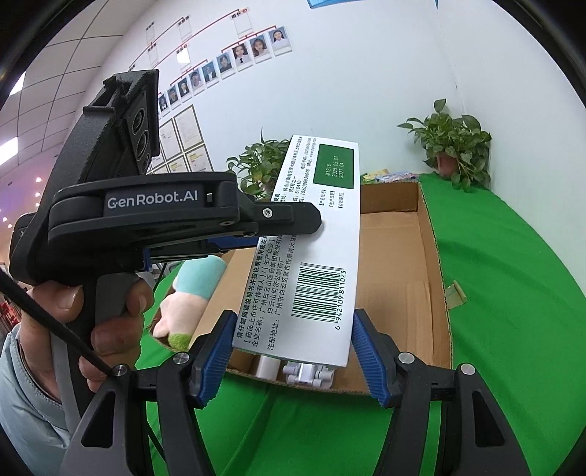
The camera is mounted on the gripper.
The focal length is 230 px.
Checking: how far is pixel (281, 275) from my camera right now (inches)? Roughly 4.5 in
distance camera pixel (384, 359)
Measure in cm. Roughly 7.0 cm
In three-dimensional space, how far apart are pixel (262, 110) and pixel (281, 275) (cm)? Roughly 139.2 cm
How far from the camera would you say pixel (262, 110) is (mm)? Roughly 1188 mm
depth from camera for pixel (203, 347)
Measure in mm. Roughly 78 mm
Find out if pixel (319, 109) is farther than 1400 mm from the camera No
